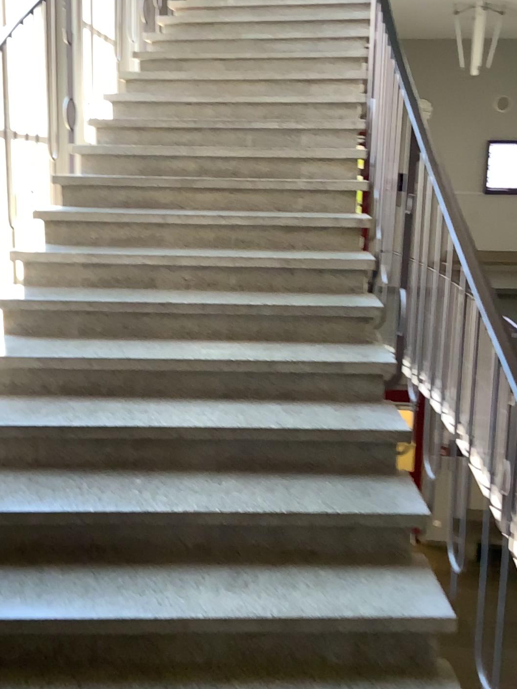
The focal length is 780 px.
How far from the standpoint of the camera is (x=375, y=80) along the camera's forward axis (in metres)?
3.67

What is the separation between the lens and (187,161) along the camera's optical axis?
4.27 metres

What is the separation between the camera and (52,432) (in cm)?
260

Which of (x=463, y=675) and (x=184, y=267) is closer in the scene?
(x=463, y=675)

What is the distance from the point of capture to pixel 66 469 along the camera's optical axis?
2562mm

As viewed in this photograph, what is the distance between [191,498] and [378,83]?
7.40 ft

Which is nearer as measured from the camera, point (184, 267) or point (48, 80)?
point (184, 267)

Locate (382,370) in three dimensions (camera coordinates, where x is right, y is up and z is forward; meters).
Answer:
(0.47, -0.10, 3.00)

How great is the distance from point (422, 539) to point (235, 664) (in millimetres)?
660

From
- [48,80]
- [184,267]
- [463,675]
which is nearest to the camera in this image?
[463,675]

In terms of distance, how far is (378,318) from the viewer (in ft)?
10.7

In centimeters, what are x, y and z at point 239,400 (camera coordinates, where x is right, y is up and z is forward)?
(-7, -20, 282)

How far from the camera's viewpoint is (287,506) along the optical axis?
2355 millimetres

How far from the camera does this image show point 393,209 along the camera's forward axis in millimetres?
3620

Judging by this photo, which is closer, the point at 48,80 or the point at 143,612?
the point at 143,612

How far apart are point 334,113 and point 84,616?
3.37 m

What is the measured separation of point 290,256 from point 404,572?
1.64 m

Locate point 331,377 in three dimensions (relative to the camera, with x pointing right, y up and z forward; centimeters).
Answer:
(27, -12, 295)

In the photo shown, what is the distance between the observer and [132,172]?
4195 mm

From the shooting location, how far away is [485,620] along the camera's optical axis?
1.90 meters

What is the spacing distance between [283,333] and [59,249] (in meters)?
1.18

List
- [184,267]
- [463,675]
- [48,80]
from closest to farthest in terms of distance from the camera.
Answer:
[463,675] → [184,267] → [48,80]

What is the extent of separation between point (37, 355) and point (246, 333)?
2.69ft
